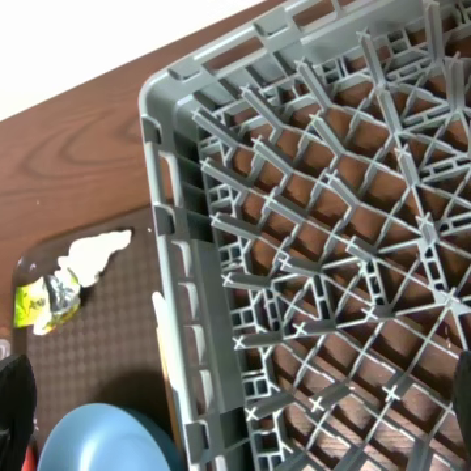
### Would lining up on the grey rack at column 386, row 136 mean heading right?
Yes.

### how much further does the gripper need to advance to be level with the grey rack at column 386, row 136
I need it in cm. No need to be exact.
32

